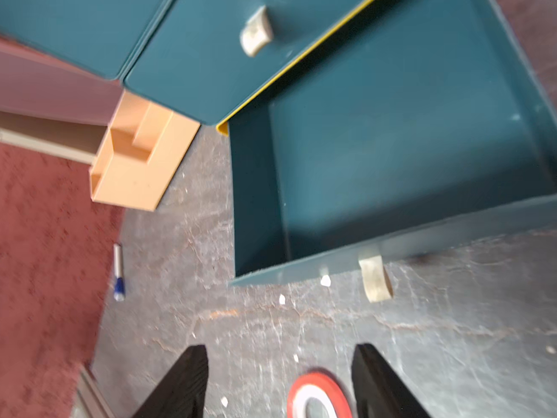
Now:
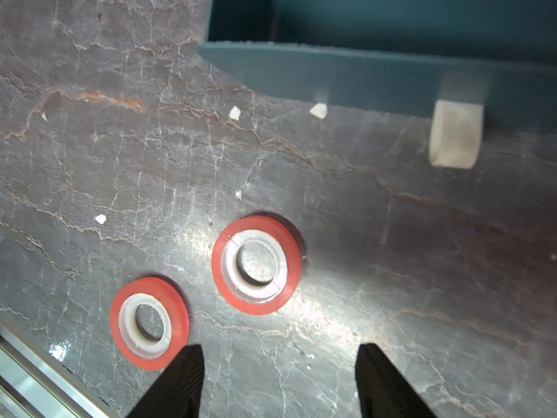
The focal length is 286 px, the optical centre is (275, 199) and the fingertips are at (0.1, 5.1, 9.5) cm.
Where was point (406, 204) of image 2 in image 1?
[404, 333]
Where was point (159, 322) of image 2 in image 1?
out of view
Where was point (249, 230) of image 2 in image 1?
[305, 387]
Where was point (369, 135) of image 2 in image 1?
[359, 287]
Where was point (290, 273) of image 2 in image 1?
out of view
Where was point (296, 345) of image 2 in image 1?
out of view
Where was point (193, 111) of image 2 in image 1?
[261, 306]
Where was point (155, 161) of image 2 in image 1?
[247, 348]
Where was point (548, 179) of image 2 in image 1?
[499, 278]
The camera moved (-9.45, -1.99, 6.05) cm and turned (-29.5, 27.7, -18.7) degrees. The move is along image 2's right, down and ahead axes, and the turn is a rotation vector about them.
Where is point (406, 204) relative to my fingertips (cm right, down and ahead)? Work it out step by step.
Same point in image 1: (404, 333)
Lens distortion: small
Without the rotation = (404, 333) rotated by (29.5, -27.7, 18.7) degrees = (233, 181)
Parallax in x = 233 - 406 = -173 px
Pixels from centre = 233 - 275 = -42 px
Depth = (focal length * move right - pixels from centre * move ahead) / parallax = (286 * (-9.45) - (-42) * 6.05) / (-173) = (-2702.7 - (-254.1)) / (-173) = -2448.6 / (-173) = 14.2 cm
Right of the camera = (x - centre x) * depth / focal length = (406 - 275) * 14.2 / 286 = 6.5 cm
Down from the camera = (y - centre y) * depth / focal length = (204 - 199) * 14.2 / 286 = 0.2 cm
From the fingertips = (right, down, depth) - fingertips = (6.5, 0.2, 14.2) - (0.1, 5.1, 9.5) = (6.4, -4.9, 4.7) cm
Between the fingers? no
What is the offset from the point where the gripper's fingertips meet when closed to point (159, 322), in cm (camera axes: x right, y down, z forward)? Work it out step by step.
Same point in image 1: out of view, so can't triangulate
Depth: about 18.8 cm
Right of the camera: about -7.6 cm
Down from the camera: about 7.6 cm
From the fingertips = (right, down, depth) - fingertips = (-7.6, 7.6, 18.8) - (0.1, 5.1, 9.5) = (-7.7, 2.5, 9.3) cm
Between the fingers? no
